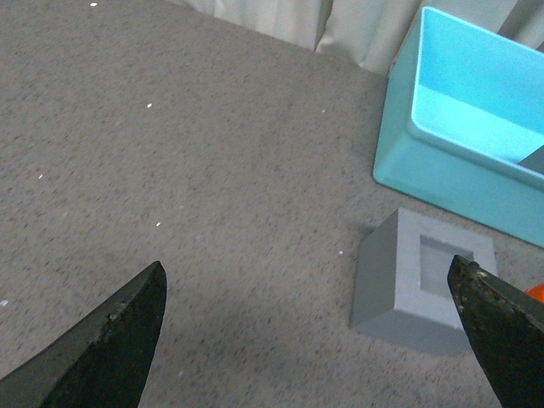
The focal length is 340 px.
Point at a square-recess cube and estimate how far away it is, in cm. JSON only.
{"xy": [403, 302], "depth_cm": 24.9}
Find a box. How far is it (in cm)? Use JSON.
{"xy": [463, 118], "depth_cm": 51.1}
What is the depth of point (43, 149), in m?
0.337
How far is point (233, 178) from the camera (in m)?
0.368
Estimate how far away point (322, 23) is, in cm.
48.3
